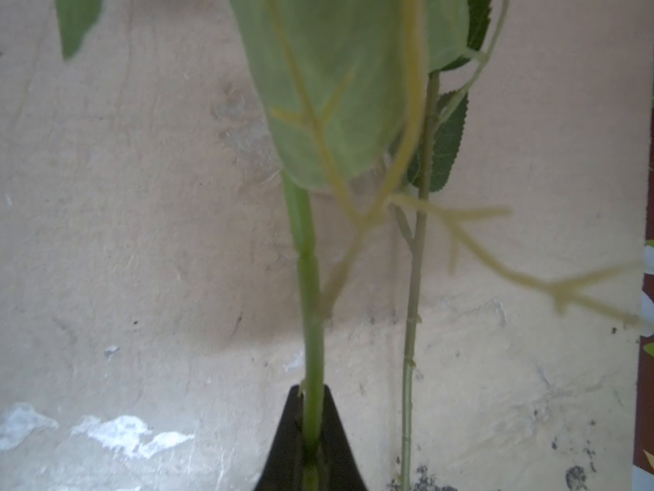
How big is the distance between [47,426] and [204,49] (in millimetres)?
148

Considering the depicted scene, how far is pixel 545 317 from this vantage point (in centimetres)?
16.3

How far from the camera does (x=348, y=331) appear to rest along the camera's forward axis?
12.9cm

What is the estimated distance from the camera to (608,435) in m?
0.185

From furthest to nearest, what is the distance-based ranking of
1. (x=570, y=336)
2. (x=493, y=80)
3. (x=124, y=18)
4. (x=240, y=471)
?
1. (x=570, y=336)
2. (x=493, y=80)
3. (x=240, y=471)
4. (x=124, y=18)

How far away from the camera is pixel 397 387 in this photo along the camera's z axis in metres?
0.138

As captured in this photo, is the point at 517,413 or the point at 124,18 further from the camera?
the point at 517,413

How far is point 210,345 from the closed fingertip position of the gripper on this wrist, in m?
0.047

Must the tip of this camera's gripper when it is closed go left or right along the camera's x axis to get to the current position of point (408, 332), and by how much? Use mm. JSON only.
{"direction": "right", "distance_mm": 46}

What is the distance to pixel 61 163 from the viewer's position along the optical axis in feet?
0.304

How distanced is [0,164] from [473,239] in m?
0.198

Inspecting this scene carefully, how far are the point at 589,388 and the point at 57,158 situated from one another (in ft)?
0.949

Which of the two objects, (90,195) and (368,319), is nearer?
(90,195)

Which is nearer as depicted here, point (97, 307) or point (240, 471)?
point (97, 307)

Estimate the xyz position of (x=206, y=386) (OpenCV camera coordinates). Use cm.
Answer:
(-5.1, 5.5, 11.2)

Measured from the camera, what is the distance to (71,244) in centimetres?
9.5

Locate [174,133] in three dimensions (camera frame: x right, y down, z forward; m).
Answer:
(-0.060, -0.041, 0.103)

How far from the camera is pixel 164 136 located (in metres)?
0.102

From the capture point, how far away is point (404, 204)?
0.428ft

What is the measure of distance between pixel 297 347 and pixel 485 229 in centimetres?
10.9

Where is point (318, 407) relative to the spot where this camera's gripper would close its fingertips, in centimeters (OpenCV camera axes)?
(0.4, -0.6, -1.4)

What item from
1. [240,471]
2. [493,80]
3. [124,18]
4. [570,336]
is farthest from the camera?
[570,336]

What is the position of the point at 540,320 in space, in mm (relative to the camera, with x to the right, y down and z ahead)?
(118, 39, 162)

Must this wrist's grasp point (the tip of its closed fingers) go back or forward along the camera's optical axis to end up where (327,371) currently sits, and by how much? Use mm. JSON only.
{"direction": "forward", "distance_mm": 31}

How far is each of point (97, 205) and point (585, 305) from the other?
0.823 feet

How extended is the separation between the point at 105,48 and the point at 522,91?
7.45 inches

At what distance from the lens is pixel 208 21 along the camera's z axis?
0.104m
